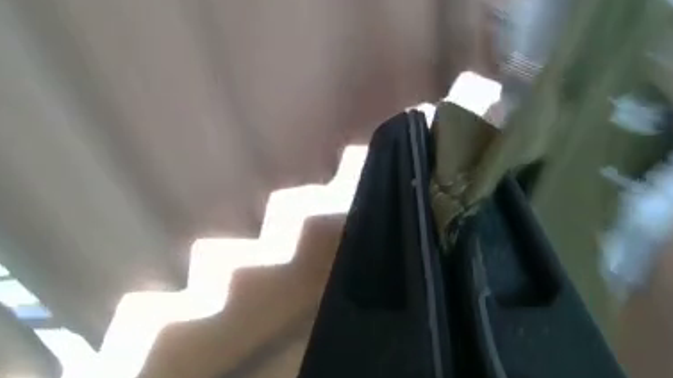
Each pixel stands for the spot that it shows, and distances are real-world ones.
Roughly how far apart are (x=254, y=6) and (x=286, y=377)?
624mm

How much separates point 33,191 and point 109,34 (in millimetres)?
246

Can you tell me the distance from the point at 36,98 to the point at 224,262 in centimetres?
50.8

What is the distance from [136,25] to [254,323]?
581 millimetres

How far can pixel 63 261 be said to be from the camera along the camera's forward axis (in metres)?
0.92

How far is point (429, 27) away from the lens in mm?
1088

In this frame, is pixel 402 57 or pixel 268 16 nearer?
pixel 268 16

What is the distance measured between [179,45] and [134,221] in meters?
0.31

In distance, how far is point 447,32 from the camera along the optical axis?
1.13 metres

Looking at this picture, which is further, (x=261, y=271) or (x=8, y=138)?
(x=261, y=271)

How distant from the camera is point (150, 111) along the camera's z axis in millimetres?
852

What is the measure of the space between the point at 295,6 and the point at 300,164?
0.33m

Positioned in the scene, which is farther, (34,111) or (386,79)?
(386,79)

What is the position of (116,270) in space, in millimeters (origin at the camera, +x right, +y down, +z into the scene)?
(-362, 134, 994)

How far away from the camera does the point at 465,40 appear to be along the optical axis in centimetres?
116.9

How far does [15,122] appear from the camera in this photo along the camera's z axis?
748 mm

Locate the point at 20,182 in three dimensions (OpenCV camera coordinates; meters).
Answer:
(-0.419, -0.009, 0.799)

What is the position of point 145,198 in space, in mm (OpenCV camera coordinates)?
(-301, 14, 943)

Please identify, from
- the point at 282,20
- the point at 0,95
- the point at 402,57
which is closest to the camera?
the point at 0,95

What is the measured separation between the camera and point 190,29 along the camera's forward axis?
809 millimetres

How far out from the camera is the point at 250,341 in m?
1.08

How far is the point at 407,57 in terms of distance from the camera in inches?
43.69

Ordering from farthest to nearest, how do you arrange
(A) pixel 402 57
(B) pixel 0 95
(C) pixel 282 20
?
(A) pixel 402 57
(C) pixel 282 20
(B) pixel 0 95
